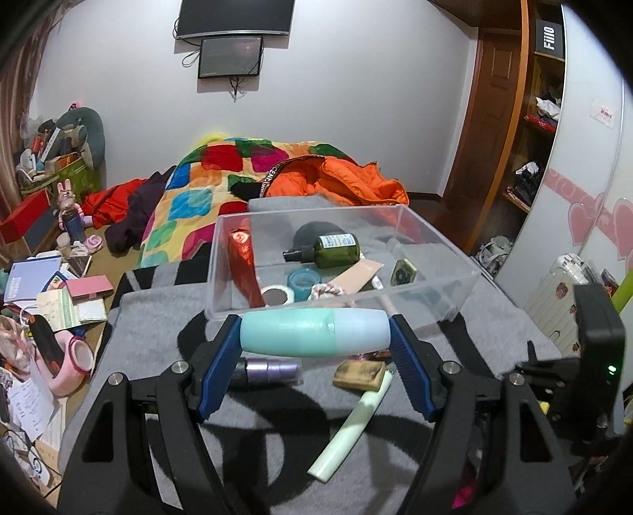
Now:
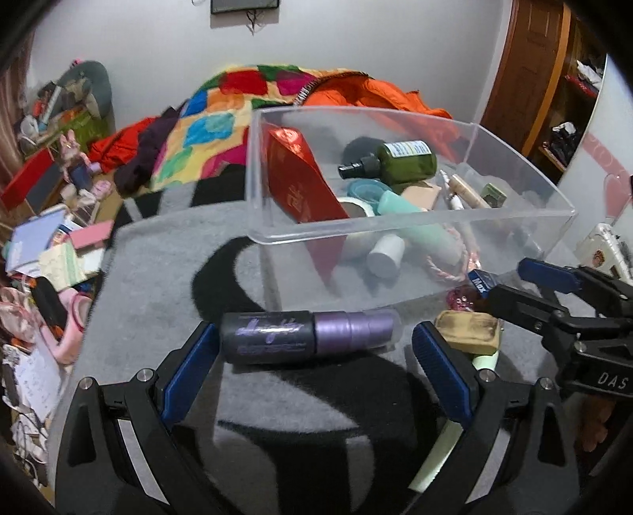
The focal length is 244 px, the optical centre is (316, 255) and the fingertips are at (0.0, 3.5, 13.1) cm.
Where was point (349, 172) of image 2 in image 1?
[291, 257]
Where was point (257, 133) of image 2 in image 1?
[219, 232]
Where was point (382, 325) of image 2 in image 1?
[288, 368]
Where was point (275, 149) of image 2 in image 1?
[231, 247]
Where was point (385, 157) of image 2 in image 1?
[318, 247]
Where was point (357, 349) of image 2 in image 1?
[275, 381]
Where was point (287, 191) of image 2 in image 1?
[240, 278]
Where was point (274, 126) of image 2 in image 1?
[232, 229]
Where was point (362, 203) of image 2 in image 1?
[287, 290]
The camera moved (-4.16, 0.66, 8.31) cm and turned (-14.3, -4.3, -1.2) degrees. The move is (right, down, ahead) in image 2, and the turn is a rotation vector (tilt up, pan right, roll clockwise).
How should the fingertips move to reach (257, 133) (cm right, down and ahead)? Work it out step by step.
In image 1: (219, 232)
Lens distortion: too large to triangulate
Depth by eye ≈ 13.6 cm
Right of the camera ≈ -3.7 cm
Down from the camera ≈ -7.7 cm
Offset = (right, down, depth) − fingertips = (-3.7, -7.7, 13.6) − (0.0, 3.5, 13.1) = (-3.7, -11.2, 0.5) cm
Is that point where the fingertips would close? no
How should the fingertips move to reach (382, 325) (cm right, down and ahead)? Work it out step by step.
In image 1: (288, 368)
Lens distortion: too large to triangulate
Depth by eye ≈ 11.4 cm
Right of the camera ≈ 3.3 cm
Down from the camera ≈ 3.4 cm
Offset = (right, down, depth) − fingertips = (3.3, 3.4, 11.4) − (0.0, 3.5, 13.1) = (3.3, -0.1, -1.7) cm
Is that point where the fingertips would close? maybe
